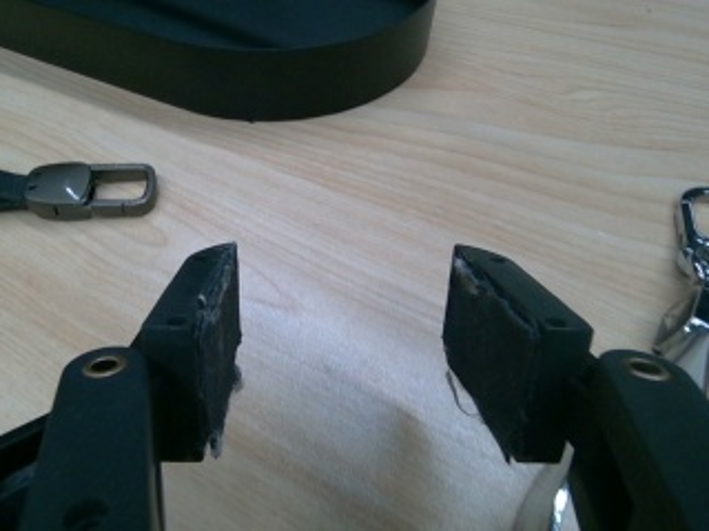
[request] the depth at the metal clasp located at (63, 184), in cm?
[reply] 15.7 cm
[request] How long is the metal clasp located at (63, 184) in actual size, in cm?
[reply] 4.1 cm
